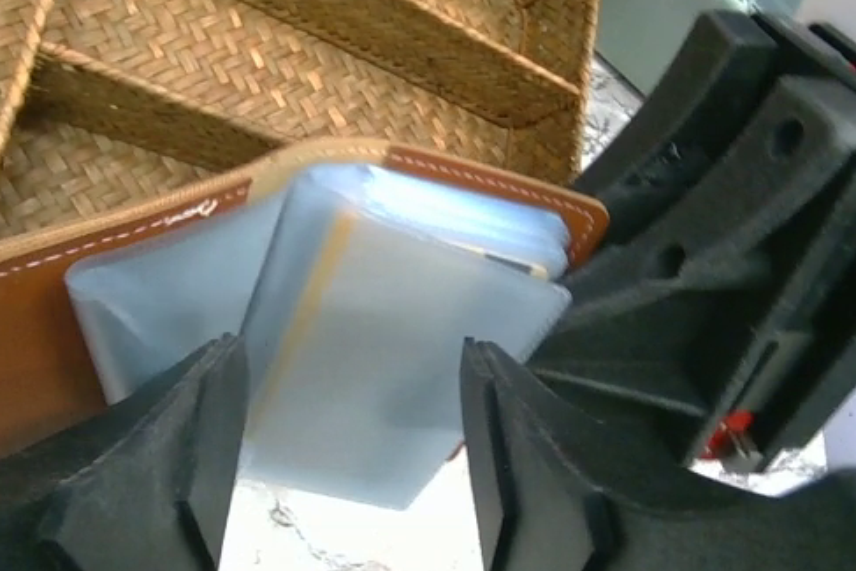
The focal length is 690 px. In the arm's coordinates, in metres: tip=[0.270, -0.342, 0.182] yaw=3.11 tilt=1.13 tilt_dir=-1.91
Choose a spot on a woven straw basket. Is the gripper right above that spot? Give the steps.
Woven straw basket: at (71, 28)
Where the gripper would land: (314, 360)
Gap right in the image ≈ -0.042 m
Gap up in the image ≈ 0.141 m
Image right, in the arm's axes = (cos(yaw), sin(yaw)) = (cos(3.11), sin(3.11)) = (-1.000, 0.032)
Image up, in the arm's axes = (-sin(yaw), cos(yaw)) = (-0.032, -1.000)
Move = gap right * image right + gap up * image up = -0.042 * (-1.000, 0.032) + 0.141 * (-0.032, -1.000) = (0.037, -0.142) m
Target = tip + move = (0.270, -0.342) + (0.037, -0.142) = (0.307, -0.484) m
Length of the move = sqrt(0.037^2 + (-0.142)^2) = 0.147 m
Lined up (within 0.02 m)? 0.147 >= 0.02, so no
